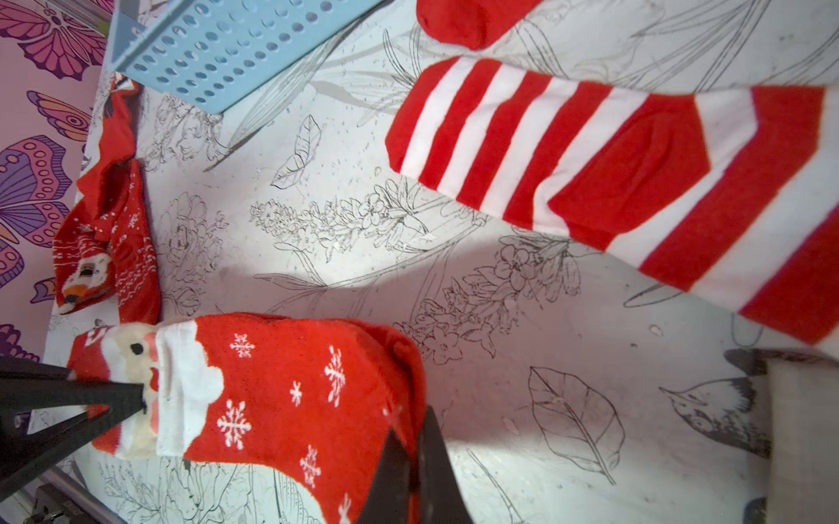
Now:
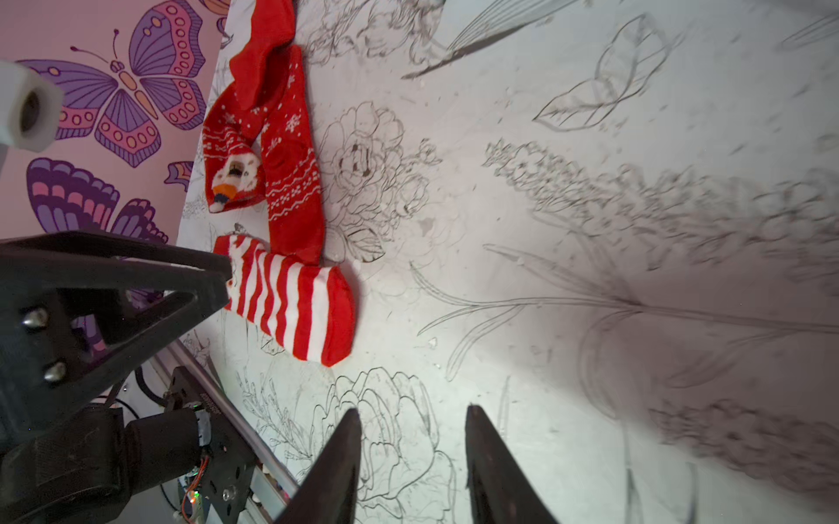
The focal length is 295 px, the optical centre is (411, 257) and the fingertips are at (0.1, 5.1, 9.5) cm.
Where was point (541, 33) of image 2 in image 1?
[269, 131]
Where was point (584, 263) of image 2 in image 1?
[300, 270]
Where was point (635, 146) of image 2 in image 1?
[313, 191]
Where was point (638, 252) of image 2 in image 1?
[322, 253]
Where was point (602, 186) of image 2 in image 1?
[303, 218]
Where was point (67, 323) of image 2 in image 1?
out of view
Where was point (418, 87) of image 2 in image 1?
[212, 176]
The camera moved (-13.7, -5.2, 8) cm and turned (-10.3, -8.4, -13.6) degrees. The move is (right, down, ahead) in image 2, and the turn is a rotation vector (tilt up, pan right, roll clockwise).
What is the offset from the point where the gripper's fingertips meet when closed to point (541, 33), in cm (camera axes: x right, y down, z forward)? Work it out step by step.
Same point in image 1: (269, 131)
Lens distortion: small
Without the rotation = (269, 131) rotated by (10.3, 8.4, 13.6) degrees = (348, 44)
Parallax in x = 348 − 541 = -193 px
Pixels from centre = 348 − 411 = -63 px
Depth = (focal length × move right − pixels from centre × move ahead) ÷ parallax = (295 × (-13.7) − (-63) × 8) ÷ (-193) = (-4041.5 − (-504)) ÷ (-193) = -3537.5 ÷ (-193) = 18.3 cm
Right of the camera ≈ 8.0 cm
Down from the camera ≈ -13.0 cm
From the fingertips = (right, down, depth) − fingertips = (8.0, -13.0, 18.3) − (0.1, 5.1, 9.5) = (7.9, -18.1, 8.8) cm
Would the fingertips close on that exact spot? no
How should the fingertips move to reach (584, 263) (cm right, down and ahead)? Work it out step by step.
Same point in image 1: (300, 270)
Lens distortion: small
Without the rotation = (300, 270) rotated by (10.3, 8.4, 13.6) degrees = (352, 197)
Parallax in x = 352 − 584 = -232 px
Pixels from centre = 352 − 411 = -59 px
Depth = (focal length × move right − pixels from centre × move ahead) ÷ parallax = (295 × (-13.7) − (-59) × 8) ÷ (-232) = (-4041.5 − (-472)) ÷ (-232) = -3569.5 ÷ (-232) = 15.4 cm
Right of the camera = (x − centre x) × depth ÷ focal length = (584 − 411) × 15.4 ÷ 295 = 9.0 cm
Down from the camera = (y − centre y) × depth ÷ focal length = (263 − 257) × 15.4 ÷ 295 = 0.3 cm
From the fingertips = (right, down, depth) − fingertips = (9.0, 0.3, 15.4) − (0.1, 5.1, 9.5) = (8.9, -4.8, 5.9) cm
Would the fingertips close on that exact spot? no
